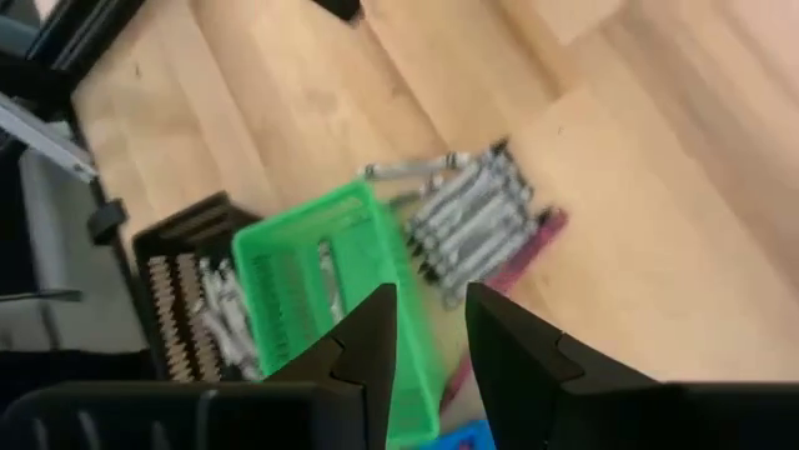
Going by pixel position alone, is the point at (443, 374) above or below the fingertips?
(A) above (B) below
B
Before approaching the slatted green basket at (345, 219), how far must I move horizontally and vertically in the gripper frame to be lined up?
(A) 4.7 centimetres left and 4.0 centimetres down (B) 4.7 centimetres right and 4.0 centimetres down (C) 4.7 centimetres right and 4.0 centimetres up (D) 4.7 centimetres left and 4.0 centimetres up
A
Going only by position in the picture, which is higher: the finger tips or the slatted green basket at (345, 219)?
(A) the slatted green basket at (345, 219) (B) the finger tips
A
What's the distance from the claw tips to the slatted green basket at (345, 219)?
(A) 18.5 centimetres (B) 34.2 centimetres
A
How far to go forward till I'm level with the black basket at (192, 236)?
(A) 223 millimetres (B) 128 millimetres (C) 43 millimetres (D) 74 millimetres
A
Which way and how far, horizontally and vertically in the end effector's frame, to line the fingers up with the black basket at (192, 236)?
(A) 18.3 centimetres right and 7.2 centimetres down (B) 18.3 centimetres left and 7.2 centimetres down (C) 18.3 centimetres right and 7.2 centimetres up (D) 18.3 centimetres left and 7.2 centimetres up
B
